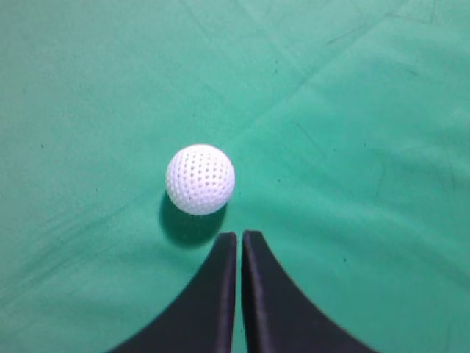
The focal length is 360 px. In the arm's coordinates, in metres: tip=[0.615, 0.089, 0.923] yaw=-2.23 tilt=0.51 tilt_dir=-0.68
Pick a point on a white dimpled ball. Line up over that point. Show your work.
White dimpled ball: pixel (200, 172)
Going straight down, the gripper lands at: (237, 237)
Gap right in the picture ≈ -0.021 m
Gap up in the picture ≈ 0.037 m
Picture right, in the arm's axes = (cos(yaw), sin(yaw)) = (cos(-2.23), sin(-2.23)) = (-0.612, -0.790)
Picture up, in the arm's axes = (-sin(yaw), cos(yaw)) = (0.790, -0.612)
Move = gap right · picture right + gap up · picture up = -0.021 · (-0.612, -0.790) + 0.037 · (0.790, -0.612) = (0.042, -0.006) m
Target = tip + move = (0.615, 0.089) + (0.042, -0.006) = (0.657, 0.083) m
Distance to move = √(0.042² + (-0.006)²) = 0.042 m
Lined up before the move (within 0.02 m)? 0.042 ≥ 0.02, so no
